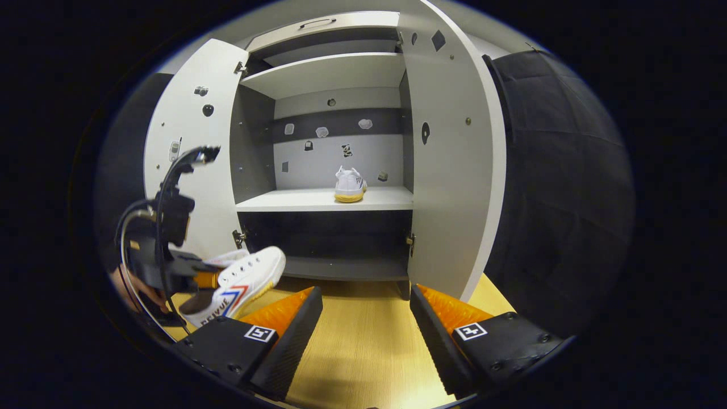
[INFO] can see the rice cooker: NO.
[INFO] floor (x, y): <363, 346>
